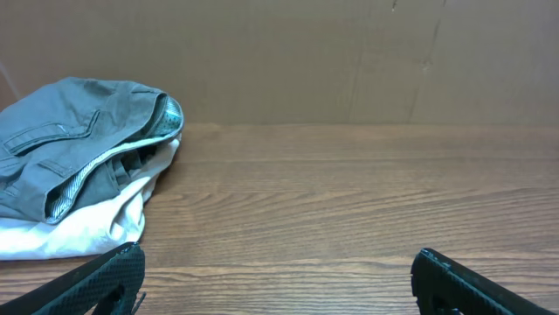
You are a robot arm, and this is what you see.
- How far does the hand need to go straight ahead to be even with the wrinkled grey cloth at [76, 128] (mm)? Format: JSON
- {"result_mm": 287}
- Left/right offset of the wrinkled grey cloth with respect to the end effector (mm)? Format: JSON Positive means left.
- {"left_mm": 276}
